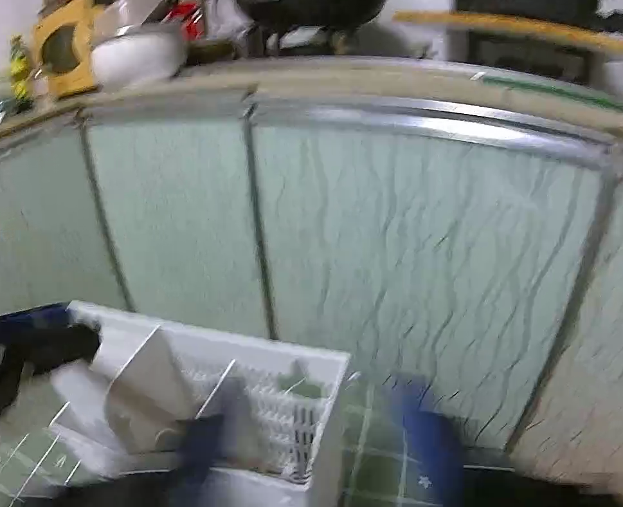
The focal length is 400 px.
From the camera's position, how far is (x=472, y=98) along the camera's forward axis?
365 millimetres

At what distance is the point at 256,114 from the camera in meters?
0.51

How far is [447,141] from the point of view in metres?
0.40

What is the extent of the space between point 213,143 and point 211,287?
279mm

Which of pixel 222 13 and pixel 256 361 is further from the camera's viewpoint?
pixel 222 13

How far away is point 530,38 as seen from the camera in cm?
52.5

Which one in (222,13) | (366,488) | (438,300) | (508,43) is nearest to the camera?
(366,488)

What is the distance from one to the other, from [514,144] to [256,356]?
1.070 ft

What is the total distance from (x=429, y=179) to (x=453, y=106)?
91 mm

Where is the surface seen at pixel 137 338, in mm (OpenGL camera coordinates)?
(-126, -59, -260)

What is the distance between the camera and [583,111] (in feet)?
1.02

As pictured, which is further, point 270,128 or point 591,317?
point 270,128

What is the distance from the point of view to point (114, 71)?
1.942 ft

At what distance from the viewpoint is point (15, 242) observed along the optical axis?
2.059ft

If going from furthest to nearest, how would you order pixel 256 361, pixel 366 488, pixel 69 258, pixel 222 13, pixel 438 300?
pixel 222 13 → pixel 69 258 → pixel 438 300 → pixel 366 488 → pixel 256 361

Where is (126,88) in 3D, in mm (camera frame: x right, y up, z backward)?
(-332, 305, -616)

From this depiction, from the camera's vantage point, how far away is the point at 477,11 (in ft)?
1.69

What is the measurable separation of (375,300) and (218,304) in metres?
0.33

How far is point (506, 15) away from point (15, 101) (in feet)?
4.17

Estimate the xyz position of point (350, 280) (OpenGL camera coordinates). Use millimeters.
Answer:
(54, -38, -555)

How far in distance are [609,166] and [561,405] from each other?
1.080 feet

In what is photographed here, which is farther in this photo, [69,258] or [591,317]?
[69,258]

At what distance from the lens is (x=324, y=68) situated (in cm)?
47.2
